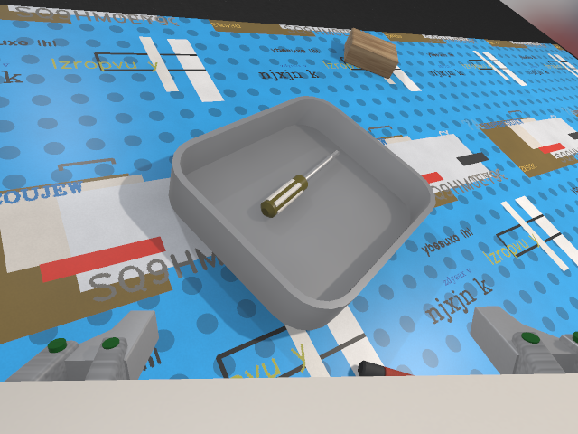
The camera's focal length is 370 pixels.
Would the screwdriver located at x=292, y=190 be farther from the viewpoint than the block located at x=370, y=53? Answer yes or no.
=> No
Which is closer to where the photo was taken from, the tray located at x=312, y=225 or the point at x=216, y=224?
=> point at x=216, y=224
Please tell me whether the point at x=69, y=202 or the point at x=172, y=28 is farther from the camera.
=> point at x=172, y=28
Camera-to-point at x=279, y=16 range, in millimeters? A rough figure will do. Number only.
=> 2080
I'd like to know which is nearer the camera: the point at x=338, y=318 or the point at x=553, y=226.
=> point at x=338, y=318
I need to know if the point at x=575, y=154 is closer than 930 millimetres to the camera. Answer yes or no.
=> Yes
